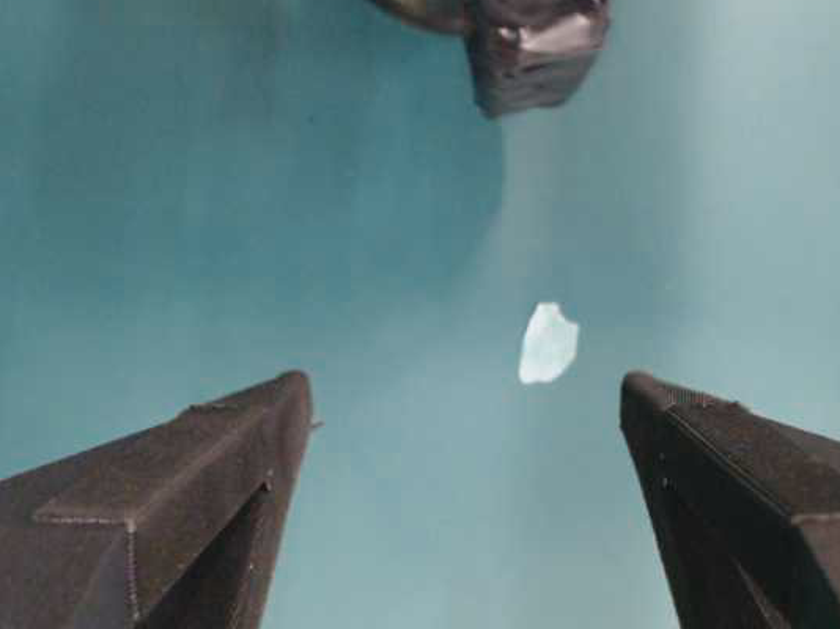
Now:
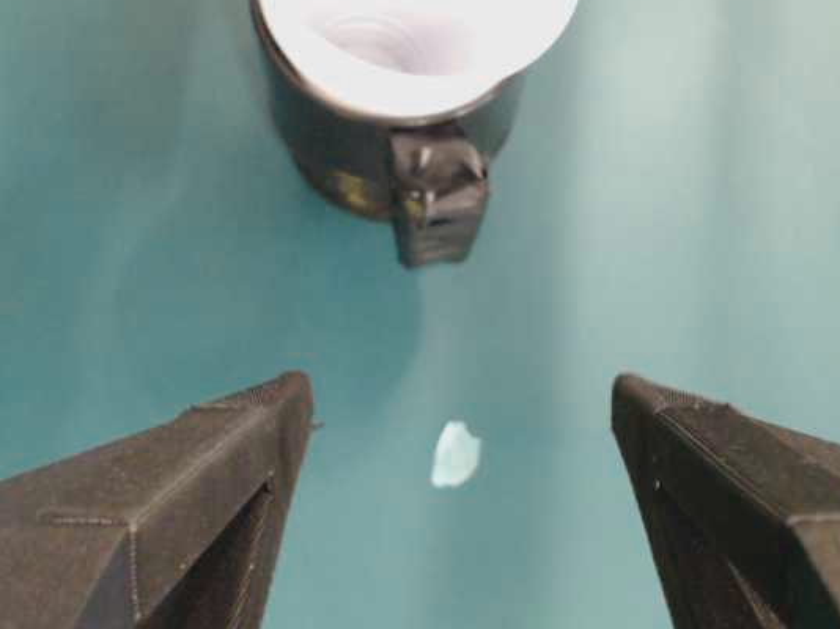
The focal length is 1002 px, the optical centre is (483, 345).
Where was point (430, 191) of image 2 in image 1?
[525, 26]
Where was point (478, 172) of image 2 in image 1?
out of view
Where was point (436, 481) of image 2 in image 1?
[524, 378]
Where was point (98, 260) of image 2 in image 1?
[85, 96]
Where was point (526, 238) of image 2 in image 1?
[640, 55]
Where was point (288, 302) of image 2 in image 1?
[331, 149]
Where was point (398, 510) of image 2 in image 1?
[477, 414]
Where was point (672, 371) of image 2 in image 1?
[825, 235]
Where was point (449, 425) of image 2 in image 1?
[539, 308]
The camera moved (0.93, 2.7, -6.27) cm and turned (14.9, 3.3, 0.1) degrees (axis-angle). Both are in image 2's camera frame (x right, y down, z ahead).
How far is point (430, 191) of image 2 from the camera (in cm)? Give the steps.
Same point in image 1: (525, 26)
Lens distortion: small
Corrected for the turn = (525, 26) rotated by (-14.9, -3.3, -0.1) degrees = (466, 297)
Parallax in y = 297 - 191 = 106 px
Pixels from centre = 297 - 345 = -48 px
Depth = (focal length × move down - pixels from centre × move ahead) / parallax = (1002 × 2.7 - (-48) × (-6.27)) / 106 = (2705.4 - 300.96) / 106 = 2404.44 / 106 = 22.7 cm
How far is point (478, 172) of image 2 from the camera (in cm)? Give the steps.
Same point in image 1: out of view, so can't triangulate
Depth by eye ≈ 23.0 cm
